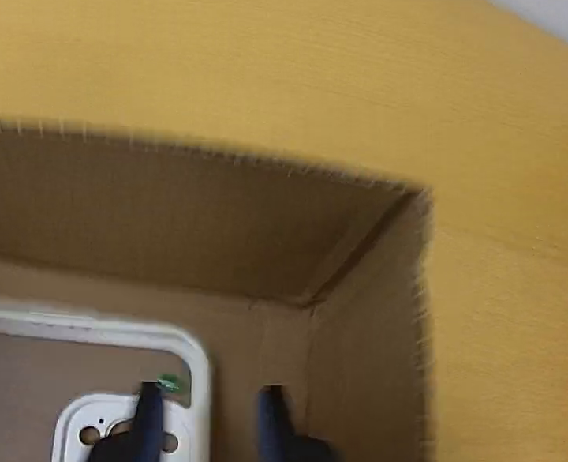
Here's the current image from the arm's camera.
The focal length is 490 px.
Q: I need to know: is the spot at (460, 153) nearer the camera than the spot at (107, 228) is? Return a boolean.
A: false
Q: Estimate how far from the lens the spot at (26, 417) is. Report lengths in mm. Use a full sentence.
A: The camera is separated from the spot at (26, 417) by 145 mm.
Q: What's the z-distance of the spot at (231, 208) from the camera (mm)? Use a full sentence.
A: The distance between the lens and the spot at (231, 208) is 163 mm.
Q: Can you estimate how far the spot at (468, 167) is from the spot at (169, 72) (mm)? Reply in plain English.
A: Straight-line distance, the spot at (169, 72) to the spot at (468, 167): 206 mm.
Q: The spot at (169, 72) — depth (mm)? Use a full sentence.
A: From where the picture was taken, the spot at (169, 72) is about 281 mm away.
